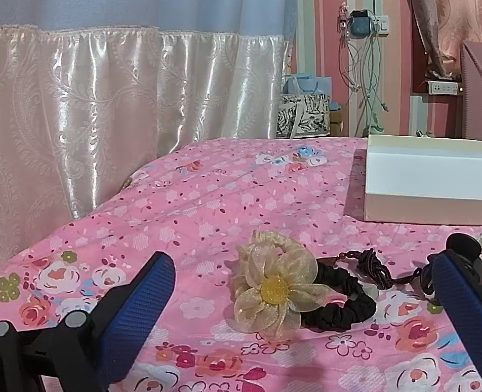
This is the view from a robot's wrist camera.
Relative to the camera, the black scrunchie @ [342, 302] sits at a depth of 212 mm.
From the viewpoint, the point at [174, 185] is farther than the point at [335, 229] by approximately 124 mm.
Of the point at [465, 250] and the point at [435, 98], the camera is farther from the point at [435, 98].
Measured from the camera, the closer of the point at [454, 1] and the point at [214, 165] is the point at [214, 165].
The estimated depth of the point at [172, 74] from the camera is 549 mm.
